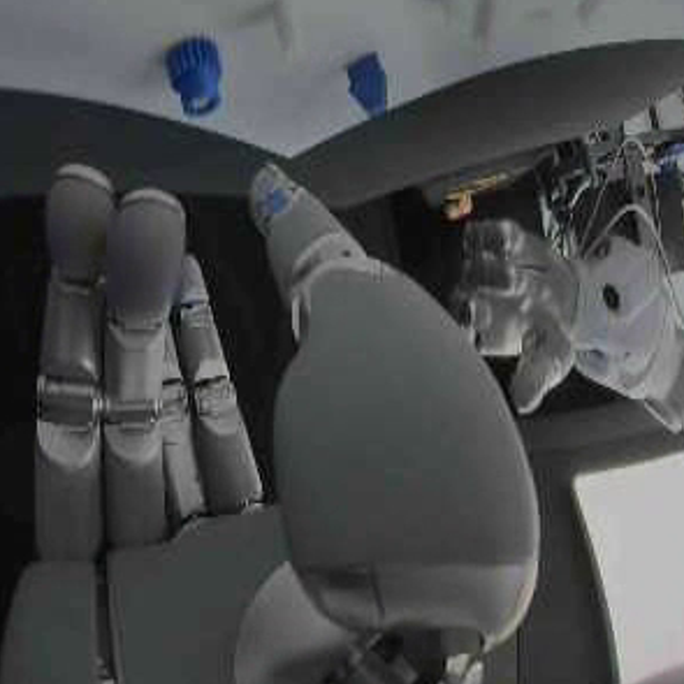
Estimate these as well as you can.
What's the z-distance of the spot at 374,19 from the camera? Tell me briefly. Maybe 11.6 cm.
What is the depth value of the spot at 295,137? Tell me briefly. 22.6 cm or so.
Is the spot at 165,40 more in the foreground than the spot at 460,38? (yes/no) yes
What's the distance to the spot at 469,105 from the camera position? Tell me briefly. Roughly 26.8 cm.
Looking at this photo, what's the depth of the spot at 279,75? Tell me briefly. Somewhere near 13.7 cm.
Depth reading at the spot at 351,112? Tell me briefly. 21.3 cm or so.
